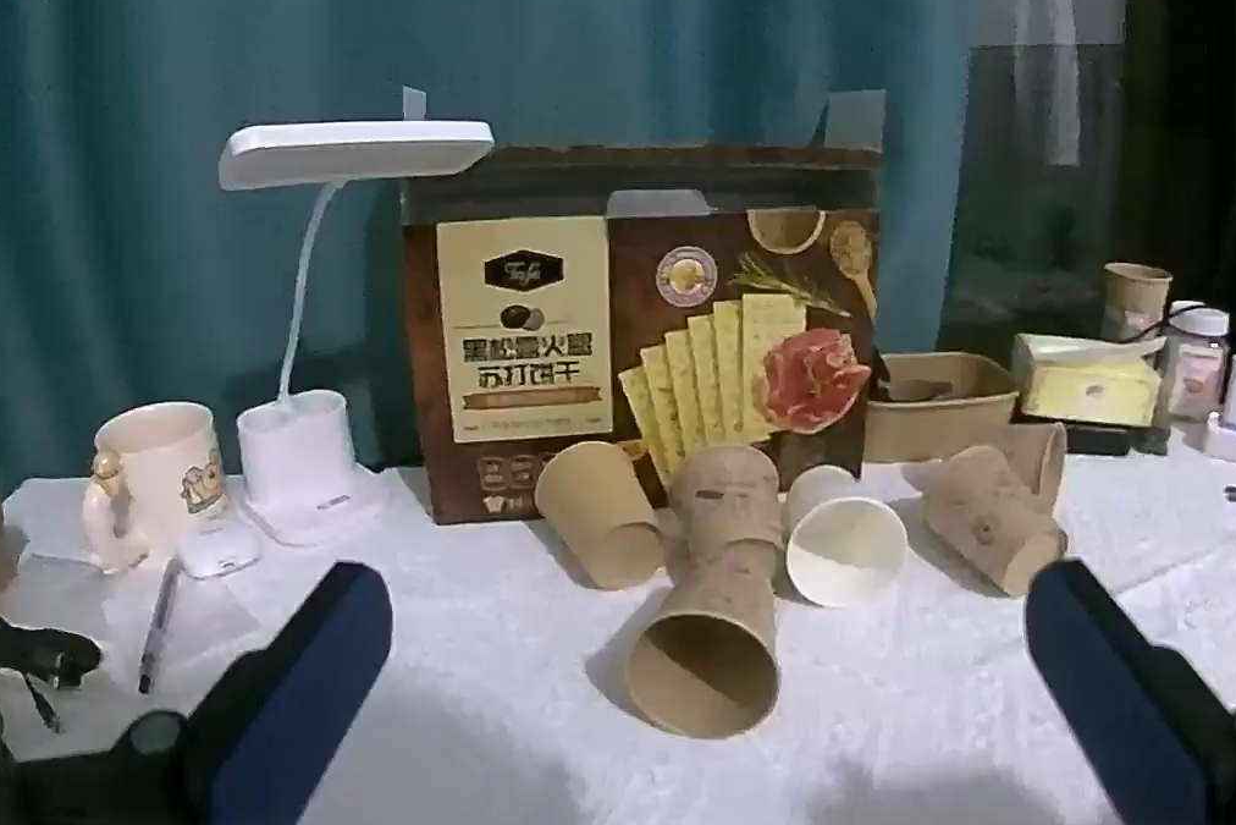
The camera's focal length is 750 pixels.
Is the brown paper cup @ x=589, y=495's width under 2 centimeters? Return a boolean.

false

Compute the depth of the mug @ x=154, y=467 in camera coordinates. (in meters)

0.403 meters

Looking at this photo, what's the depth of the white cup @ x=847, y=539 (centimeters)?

43.3 centimeters

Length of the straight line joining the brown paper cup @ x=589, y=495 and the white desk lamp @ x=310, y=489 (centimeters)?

22.0 centimeters

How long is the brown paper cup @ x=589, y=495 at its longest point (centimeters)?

9.8 centimeters

